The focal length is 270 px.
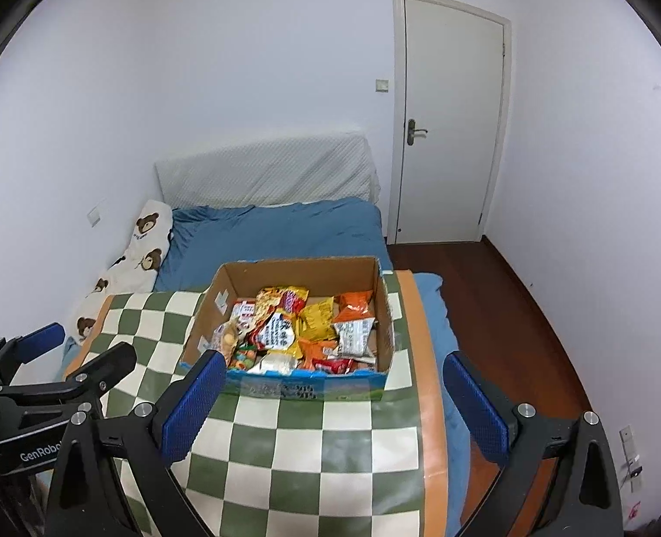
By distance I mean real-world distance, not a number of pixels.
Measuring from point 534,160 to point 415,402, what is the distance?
6.130ft

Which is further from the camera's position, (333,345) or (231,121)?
(231,121)

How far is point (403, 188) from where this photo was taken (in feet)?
6.251

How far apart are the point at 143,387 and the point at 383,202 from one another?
1.911 metres

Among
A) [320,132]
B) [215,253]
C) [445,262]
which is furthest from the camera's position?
[445,262]

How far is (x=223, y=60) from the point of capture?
1246 millimetres

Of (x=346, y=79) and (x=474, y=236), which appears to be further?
(x=474, y=236)

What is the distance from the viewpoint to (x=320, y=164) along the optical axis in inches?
66.68

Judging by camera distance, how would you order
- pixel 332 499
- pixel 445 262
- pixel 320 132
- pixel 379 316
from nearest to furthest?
pixel 332 499, pixel 379 316, pixel 320 132, pixel 445 262

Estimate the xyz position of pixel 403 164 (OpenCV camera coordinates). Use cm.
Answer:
(52.8, -75.6, 178.7)

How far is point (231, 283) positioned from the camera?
1.915 ft

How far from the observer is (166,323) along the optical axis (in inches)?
21.19

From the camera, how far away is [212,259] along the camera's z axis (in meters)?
1.350

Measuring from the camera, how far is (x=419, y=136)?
5.414 ft

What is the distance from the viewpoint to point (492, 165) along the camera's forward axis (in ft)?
5.757

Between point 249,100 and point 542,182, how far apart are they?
203.0 centimetres

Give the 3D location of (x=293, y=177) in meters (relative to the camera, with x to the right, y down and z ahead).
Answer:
(-0.253, -0.619, 1.729)

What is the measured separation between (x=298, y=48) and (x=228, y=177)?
101.0 cm

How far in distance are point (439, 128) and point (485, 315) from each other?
1337mm

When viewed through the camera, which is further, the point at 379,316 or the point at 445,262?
the point at 445,262

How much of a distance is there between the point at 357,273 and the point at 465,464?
1.408 ft

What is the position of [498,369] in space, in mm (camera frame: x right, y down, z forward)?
(965, 573, 1237)

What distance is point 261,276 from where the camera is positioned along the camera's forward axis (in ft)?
1.858
